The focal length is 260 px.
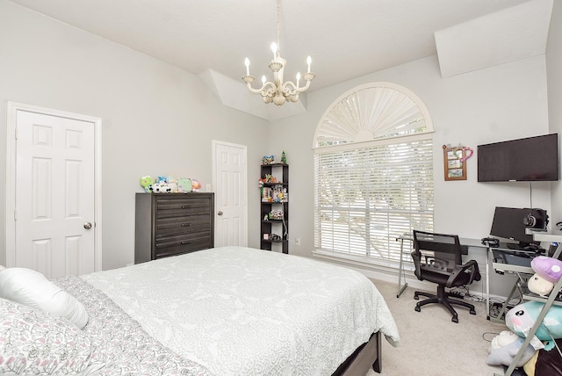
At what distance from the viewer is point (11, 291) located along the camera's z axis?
41.0 inches

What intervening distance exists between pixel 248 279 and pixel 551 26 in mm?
3619

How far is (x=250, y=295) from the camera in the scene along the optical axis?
1.44 m

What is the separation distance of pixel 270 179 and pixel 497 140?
326 cm

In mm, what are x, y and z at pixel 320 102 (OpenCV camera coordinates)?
(671, -1470, 4379)

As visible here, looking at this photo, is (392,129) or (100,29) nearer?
(100,29)

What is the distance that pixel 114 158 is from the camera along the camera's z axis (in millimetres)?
2994

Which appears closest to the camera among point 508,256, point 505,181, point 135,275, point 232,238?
point 135,275

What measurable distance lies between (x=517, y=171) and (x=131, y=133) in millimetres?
4300

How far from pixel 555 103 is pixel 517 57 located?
2.56 ft

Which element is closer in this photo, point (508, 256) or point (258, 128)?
point (508, 256)

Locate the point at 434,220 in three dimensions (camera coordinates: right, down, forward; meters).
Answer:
(2.00, 0.43, 3.33)

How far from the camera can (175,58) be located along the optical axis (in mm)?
3371

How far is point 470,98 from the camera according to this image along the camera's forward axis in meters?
3.10

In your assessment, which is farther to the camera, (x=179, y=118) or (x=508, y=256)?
(x=179, y=118)

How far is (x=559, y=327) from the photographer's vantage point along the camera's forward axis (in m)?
1.57

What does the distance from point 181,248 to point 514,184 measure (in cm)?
391

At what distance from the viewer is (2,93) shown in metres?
2.31

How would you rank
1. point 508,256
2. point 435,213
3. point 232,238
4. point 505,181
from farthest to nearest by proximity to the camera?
point 232,238 > point 435,213 > point 505,181 > point 508,256

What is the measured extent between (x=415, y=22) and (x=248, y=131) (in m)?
2.87

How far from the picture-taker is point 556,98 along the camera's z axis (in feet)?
7.66

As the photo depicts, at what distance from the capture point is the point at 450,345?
7.09 ft

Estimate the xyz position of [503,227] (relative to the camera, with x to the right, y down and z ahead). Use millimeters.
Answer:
(2358, 423, 2701)
